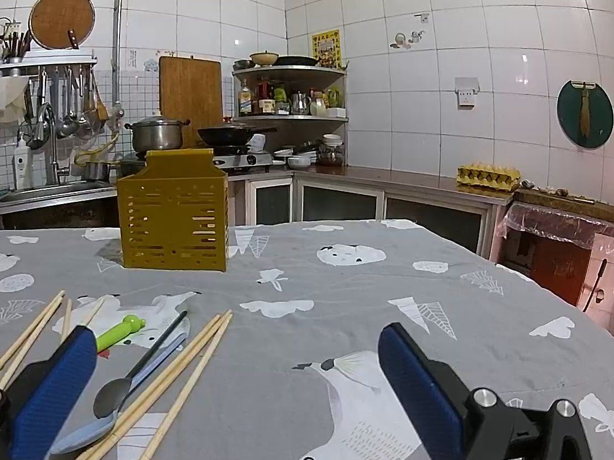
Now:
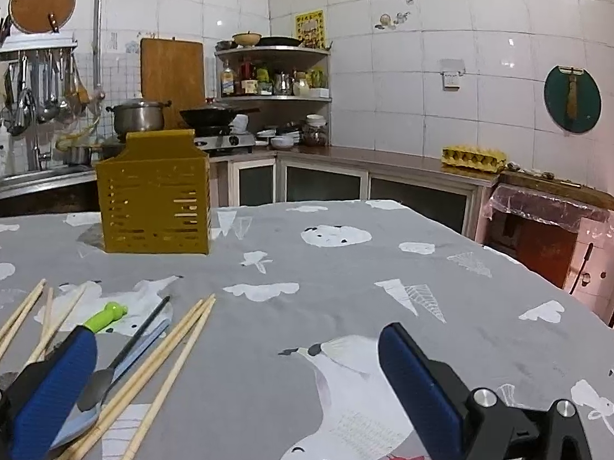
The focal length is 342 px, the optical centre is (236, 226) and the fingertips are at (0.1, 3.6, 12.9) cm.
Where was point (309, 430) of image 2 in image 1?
[320, 441]
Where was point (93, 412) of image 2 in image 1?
[110, 418]
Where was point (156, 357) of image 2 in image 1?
[173, 368]
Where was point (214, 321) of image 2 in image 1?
[231, 335]
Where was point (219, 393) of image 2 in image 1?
[234, 404]
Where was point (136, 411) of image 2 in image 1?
[153, 419]
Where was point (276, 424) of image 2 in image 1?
[289, 435]
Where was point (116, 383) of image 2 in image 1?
[134, 392]
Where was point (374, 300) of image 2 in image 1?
[387, 317]
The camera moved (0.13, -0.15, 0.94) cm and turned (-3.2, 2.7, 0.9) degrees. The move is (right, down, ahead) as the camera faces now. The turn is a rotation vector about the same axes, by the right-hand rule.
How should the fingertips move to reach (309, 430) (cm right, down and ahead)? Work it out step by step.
Same point in image 1: (320, 441)
Lens distortion: too large to triangulate
Estimated depth ≈ 18.2 cm
Right of the camera ≈ 4.6 cm
Down from the camera ≈ 12.8 cm
From the fingertips = (right, down, depth) - fingertips = (4.6, 12.8, 18.2) - (0.1, 3.6, 12.9) = (4.5, 9.2, 5.3) cm
Would the fingertips close on that exact spot? no
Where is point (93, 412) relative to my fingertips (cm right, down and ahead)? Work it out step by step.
Same point in image 1: (110, 418)
Lens distortion: too large to triangulate
Estimated depth ≈ 18.0 cm
Right of the camera ≈ -9.0 cm
Down from the camera ≈ 11.8 cm
From the fingertips = (right, down, depth) - fingertips = (-9.0, 11.8, 18.0) - (0.1, 3.6, 12.9) = (-9.1, 8.2, 5.1) cm
Would the fingertips close on that exact spot? no
